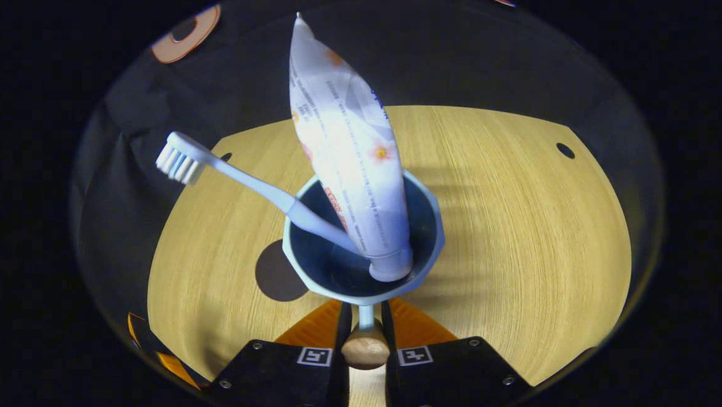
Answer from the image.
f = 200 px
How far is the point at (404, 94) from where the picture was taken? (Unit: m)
About 0.310 metres.

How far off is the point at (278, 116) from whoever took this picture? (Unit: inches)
About 14.9 inches.

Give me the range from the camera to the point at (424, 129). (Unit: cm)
About 27.9 centimetres.

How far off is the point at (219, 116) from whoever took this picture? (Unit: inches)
About 14.1 inches.

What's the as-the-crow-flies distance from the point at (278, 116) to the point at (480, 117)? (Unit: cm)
About 41.3 centimetres.

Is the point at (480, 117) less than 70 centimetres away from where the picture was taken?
Yes.

